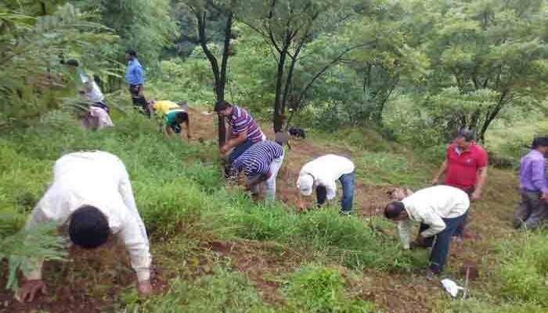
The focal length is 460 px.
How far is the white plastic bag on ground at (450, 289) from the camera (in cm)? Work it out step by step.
Endpoints: (440, 280), (459, 293)
True span ≈ 21.4 cm
Span in pixels = sqrt((459 - 440)^2 + (293 - 280)^2) = 23 px
Distance = focal length * true span / span in pixels = 460 * 21.4 / 23 = 428.0 cm
